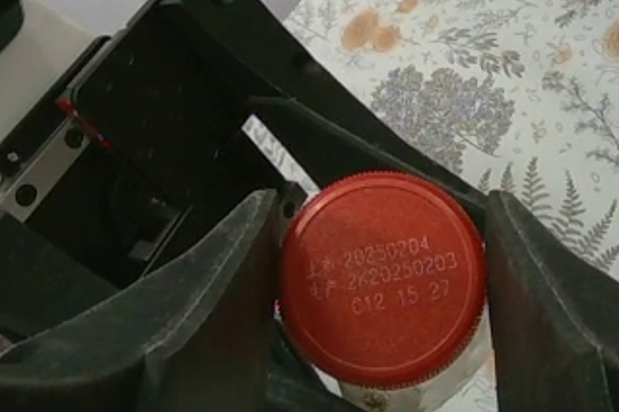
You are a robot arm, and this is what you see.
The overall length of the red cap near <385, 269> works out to 3.6 centimetres.
